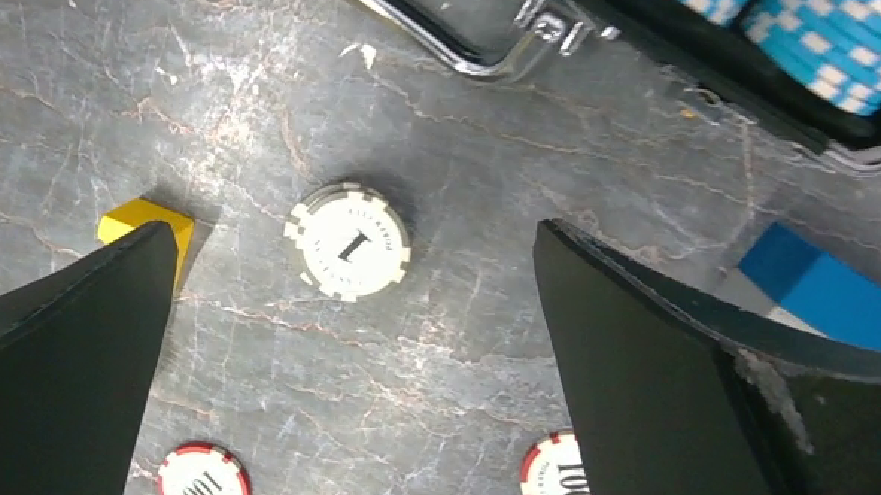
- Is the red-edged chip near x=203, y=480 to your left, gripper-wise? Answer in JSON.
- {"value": true}
